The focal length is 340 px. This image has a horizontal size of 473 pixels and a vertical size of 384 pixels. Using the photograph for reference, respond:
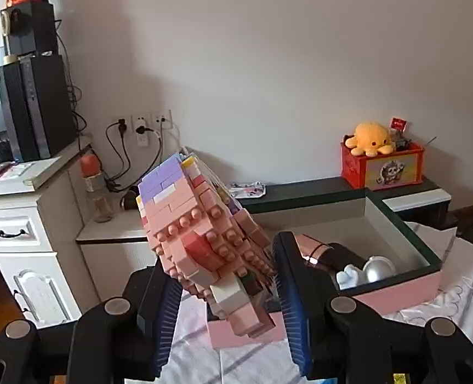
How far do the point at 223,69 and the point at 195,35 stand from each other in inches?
7.10

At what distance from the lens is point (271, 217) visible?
54.7 cm

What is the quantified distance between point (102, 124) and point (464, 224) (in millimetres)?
1936

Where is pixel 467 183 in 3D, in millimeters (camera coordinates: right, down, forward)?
(1299, -12, 1582)

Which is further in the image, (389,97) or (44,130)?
(389,97)

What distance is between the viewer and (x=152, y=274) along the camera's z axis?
0.09 meters

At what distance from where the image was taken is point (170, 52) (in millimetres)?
1249

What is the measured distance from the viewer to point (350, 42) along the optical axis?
1.28 meters

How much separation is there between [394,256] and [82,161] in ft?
3.41

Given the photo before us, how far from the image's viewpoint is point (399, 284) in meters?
0.34

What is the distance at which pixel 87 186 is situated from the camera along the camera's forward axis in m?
1.15

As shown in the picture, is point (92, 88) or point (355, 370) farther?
point (92, 88)

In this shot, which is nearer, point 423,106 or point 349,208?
point 349,208

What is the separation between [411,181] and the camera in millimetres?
1312

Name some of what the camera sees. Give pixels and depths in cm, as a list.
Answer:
- pink-and-black cylinder (325, 252): 42.0 cm
- open pink box (415, 282): 34.1 cm

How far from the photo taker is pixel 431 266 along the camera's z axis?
1.120ft

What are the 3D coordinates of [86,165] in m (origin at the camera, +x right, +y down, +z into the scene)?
(-0.527, -0.086, 1.108)

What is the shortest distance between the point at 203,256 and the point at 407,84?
1581mm
